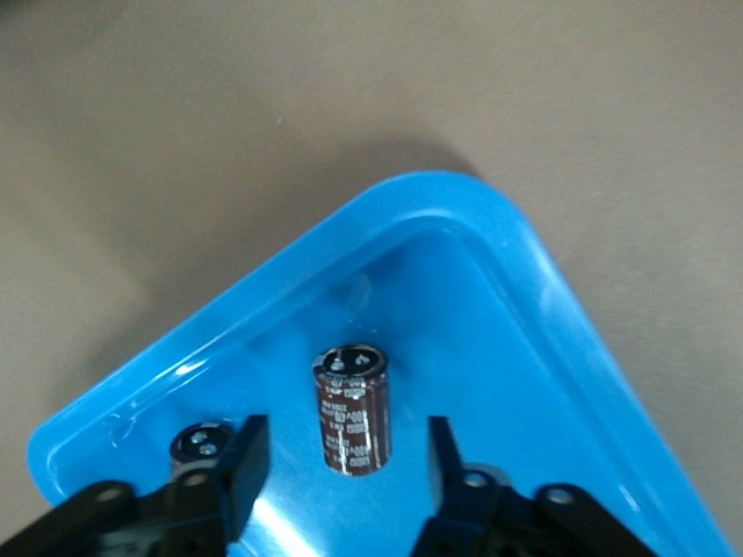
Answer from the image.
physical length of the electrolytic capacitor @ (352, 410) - 5 cm
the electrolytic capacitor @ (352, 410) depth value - 15 cm
